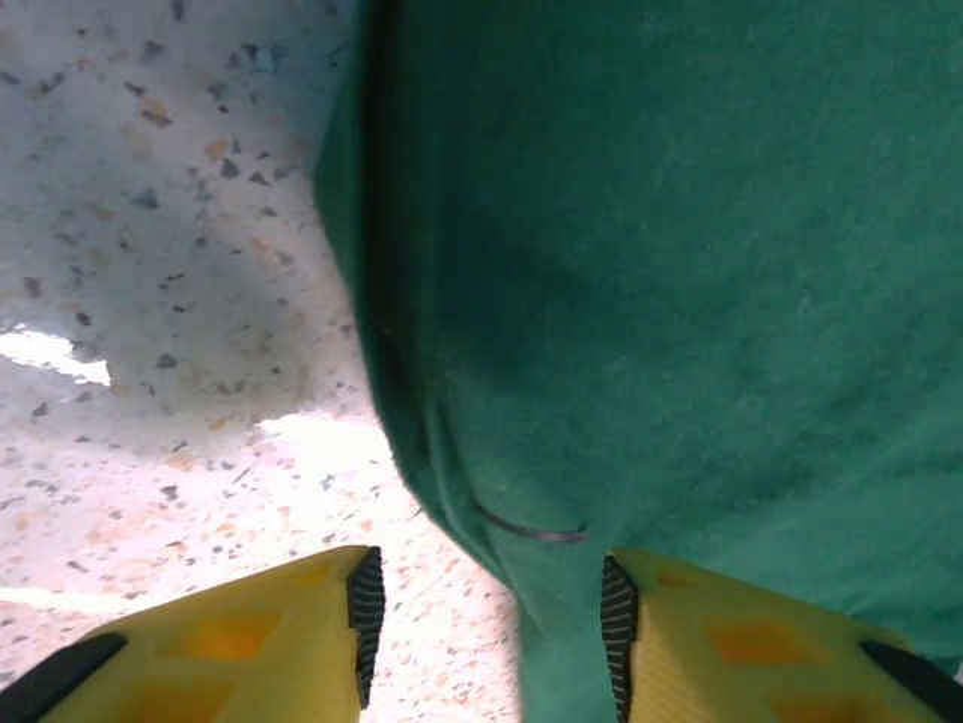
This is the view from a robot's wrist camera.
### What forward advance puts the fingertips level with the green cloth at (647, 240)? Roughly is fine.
Something like 5 cm.

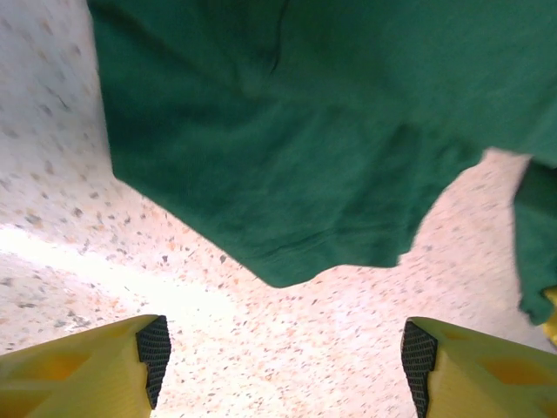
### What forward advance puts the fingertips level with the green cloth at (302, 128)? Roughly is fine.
Something like 9 cm.

